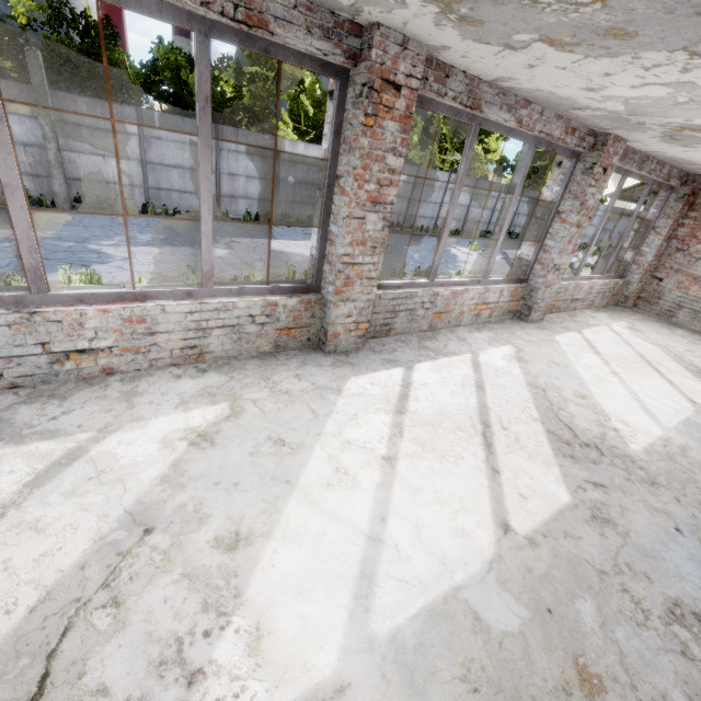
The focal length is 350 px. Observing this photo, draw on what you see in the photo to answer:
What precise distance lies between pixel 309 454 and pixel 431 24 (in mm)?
3571

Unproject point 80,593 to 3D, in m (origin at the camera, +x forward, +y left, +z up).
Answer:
(1.81, 1.39, -1.25)

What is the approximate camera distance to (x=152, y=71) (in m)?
15.9

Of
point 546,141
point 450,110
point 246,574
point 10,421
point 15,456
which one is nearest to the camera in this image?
point 246,574

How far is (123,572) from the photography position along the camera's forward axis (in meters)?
1.92

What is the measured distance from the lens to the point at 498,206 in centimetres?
2692

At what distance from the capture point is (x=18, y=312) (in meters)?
2.74

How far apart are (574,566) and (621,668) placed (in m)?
0.56

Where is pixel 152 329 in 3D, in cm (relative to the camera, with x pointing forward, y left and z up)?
(334, 188, 20)

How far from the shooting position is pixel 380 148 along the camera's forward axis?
11.4 feet

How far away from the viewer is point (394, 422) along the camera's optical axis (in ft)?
11.4

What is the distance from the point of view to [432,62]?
3525 millimetres

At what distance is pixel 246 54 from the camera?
629 inches

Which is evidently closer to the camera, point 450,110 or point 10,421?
point 10,421

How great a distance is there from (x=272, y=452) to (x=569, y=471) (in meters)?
2.72

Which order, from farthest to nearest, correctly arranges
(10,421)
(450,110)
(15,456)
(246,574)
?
1. (450,110)
2. (10,421)
3. (15,456)
4. (246,574)

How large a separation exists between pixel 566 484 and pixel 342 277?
2.98 metres

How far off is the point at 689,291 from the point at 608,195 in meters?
3.50

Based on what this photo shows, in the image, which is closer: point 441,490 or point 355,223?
point 441,490

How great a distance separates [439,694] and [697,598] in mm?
2023

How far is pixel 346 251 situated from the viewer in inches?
151

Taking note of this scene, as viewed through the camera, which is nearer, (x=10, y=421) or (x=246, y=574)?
(x=246, y=574)

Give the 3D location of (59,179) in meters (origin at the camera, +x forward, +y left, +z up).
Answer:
(12.38, 10.27, 6.05)
